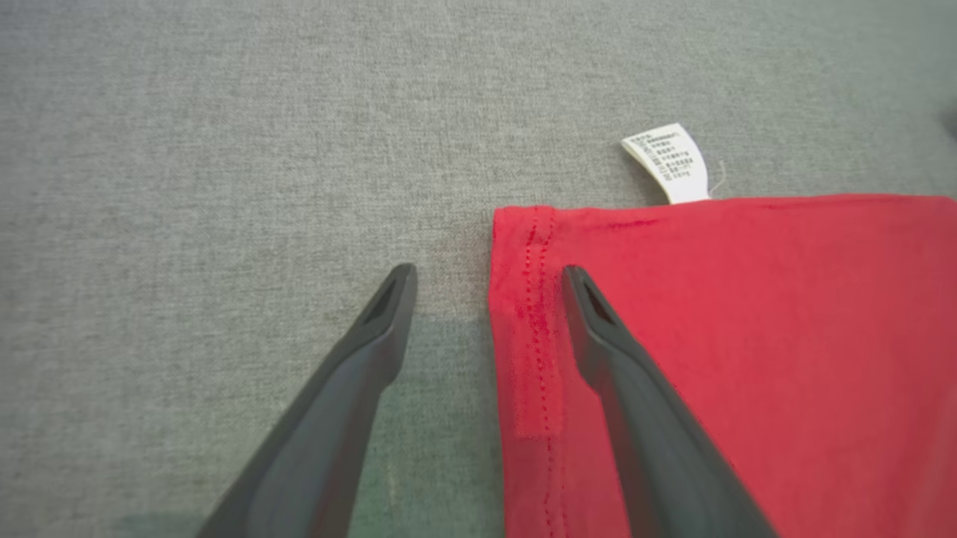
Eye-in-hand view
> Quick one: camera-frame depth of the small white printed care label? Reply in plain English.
The z-distance from the camera to the small white printed care label is 12.7 centimetres.
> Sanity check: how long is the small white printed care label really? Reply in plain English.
End to end, the small white printed care label spans about 3.2 centimetres.
